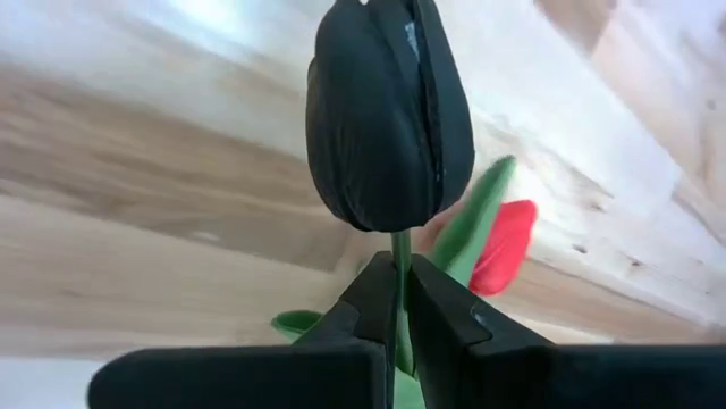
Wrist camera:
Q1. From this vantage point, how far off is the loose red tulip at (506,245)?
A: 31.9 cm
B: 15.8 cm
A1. B

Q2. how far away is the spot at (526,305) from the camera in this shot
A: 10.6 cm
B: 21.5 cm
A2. B

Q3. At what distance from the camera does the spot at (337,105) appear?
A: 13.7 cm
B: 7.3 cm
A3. B

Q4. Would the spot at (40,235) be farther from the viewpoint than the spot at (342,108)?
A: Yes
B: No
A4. A

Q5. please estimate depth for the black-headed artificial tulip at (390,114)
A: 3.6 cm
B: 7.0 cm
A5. B

